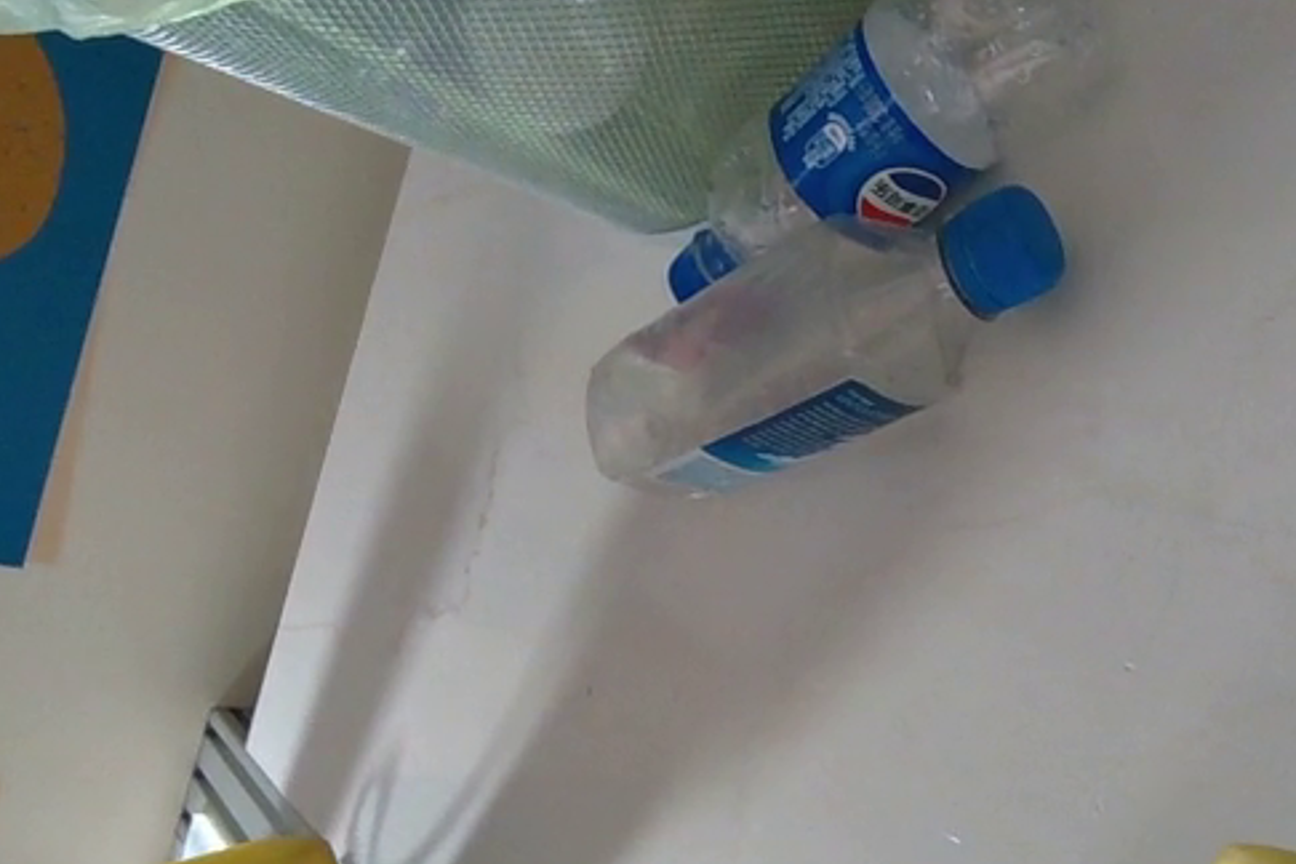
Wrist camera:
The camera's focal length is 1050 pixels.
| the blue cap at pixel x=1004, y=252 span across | 29 millimeters |
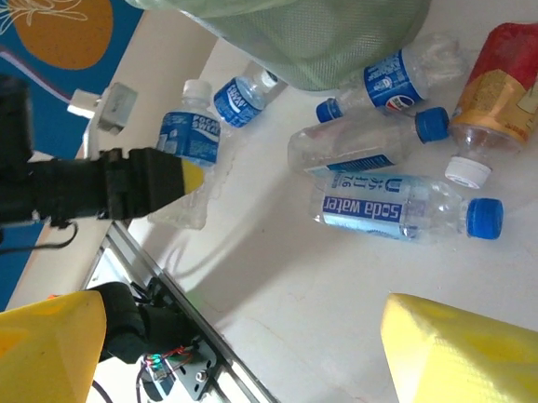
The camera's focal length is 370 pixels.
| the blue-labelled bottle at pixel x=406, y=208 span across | 55 millimeters |
